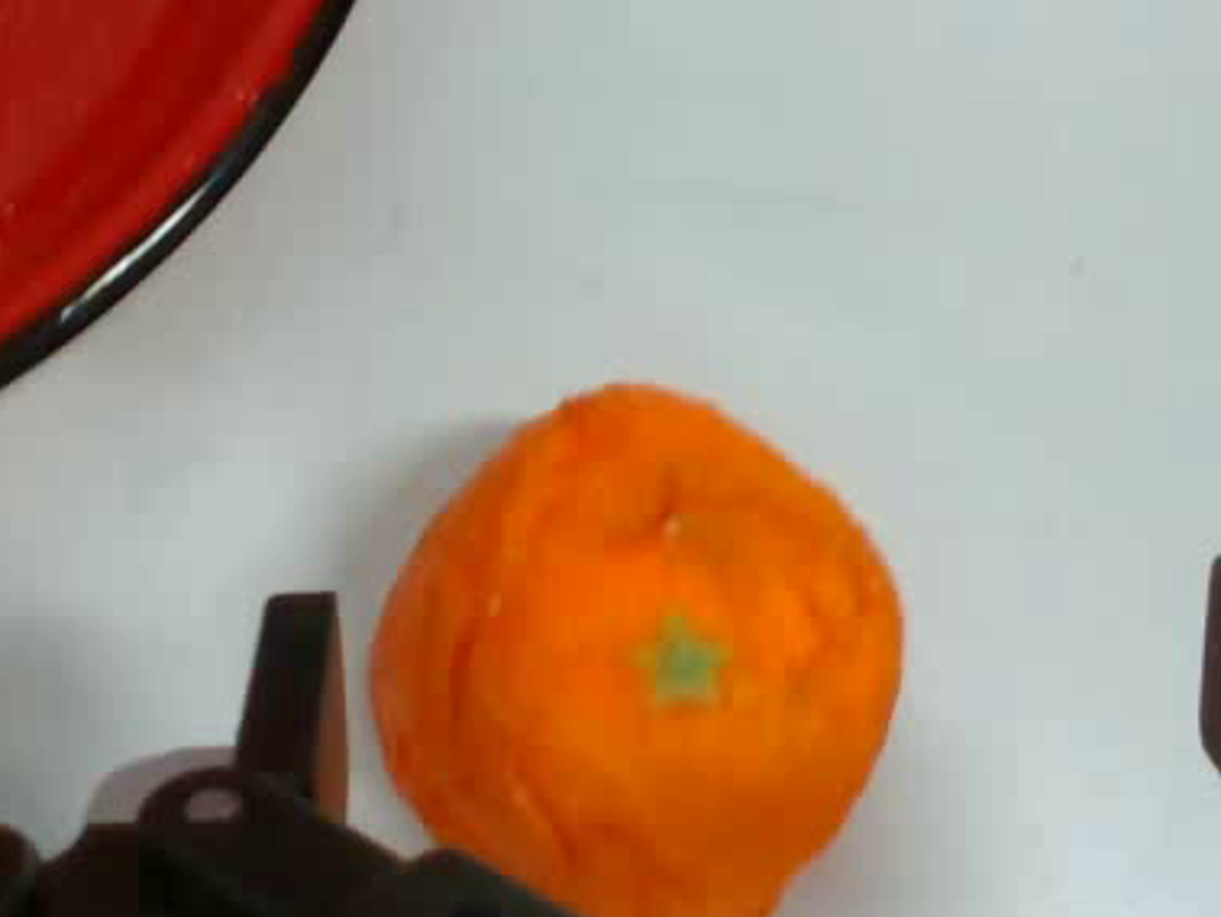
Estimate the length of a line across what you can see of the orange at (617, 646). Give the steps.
Real span ≈ 5.5 cm
Endpoints: (417, 543), (871, 778)
Span in pixels = √((871 - 417)² + (778 - 543)²) = 511 px
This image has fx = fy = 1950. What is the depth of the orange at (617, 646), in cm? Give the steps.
Depth = focal length × real span / span in pixels = 1950 × 5.5 / 511 = 21.0 cm
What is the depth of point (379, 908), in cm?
11.6
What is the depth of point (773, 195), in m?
0.265
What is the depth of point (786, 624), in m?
0.203
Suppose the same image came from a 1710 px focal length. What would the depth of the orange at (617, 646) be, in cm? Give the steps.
Depth = focal length × real span / span in pixels = 1710 × 5.5 / 511 = 18.4 cm
